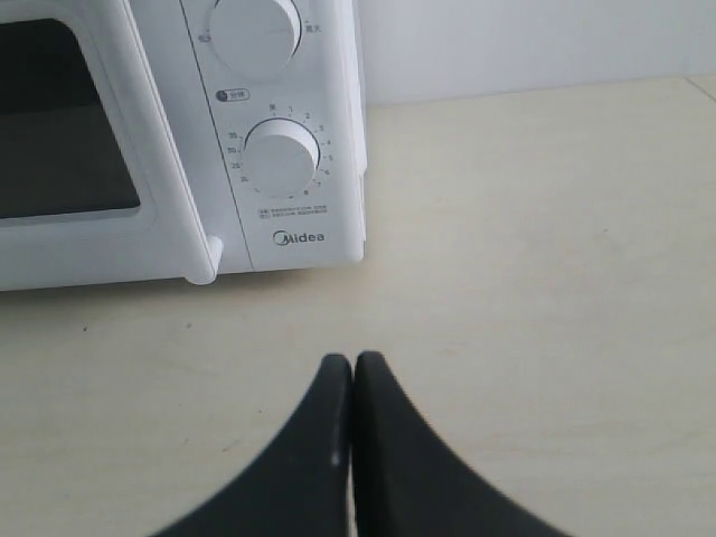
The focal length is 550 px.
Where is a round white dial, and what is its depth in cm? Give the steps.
Pixel: (254, 33)
Edges: (212, 39), (299, 39)
Span in the image = 299 - 212 = 87 px
Physical span: about 4.5 cm
Depth = focal length * physical span / span in the image = 550 * 4.5 / 87 = 28.4 cm
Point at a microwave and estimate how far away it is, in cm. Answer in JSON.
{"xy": [182, 137], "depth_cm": 33.8}
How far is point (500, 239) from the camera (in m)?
0.44
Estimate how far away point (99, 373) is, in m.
0.36
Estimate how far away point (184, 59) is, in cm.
30.6
